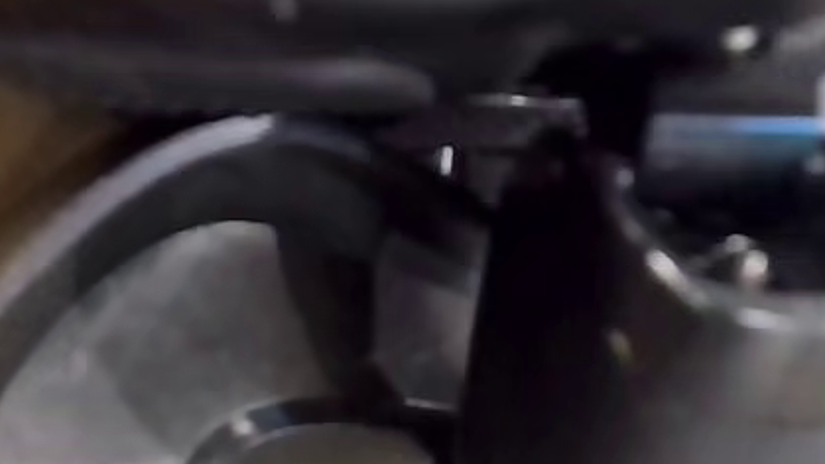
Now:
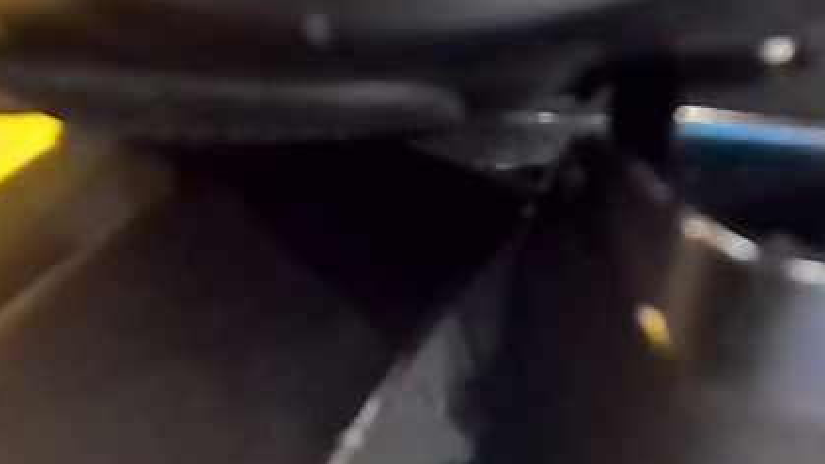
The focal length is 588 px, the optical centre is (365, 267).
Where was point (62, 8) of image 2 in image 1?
on the gripper
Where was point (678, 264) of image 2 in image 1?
moved
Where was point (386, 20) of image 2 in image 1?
moved
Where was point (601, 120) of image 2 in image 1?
on the gripper
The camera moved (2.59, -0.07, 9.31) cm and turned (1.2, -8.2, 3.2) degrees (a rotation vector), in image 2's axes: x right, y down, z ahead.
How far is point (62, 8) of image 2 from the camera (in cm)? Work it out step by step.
Match in image 1: it moves with the camera, so can't triangulate
Estimated depth ≈ 4.9 cm
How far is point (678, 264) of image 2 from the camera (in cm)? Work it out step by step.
Match in image 1: it moved, so can't triangulate
Estimated depth ≈ 4.5 cm
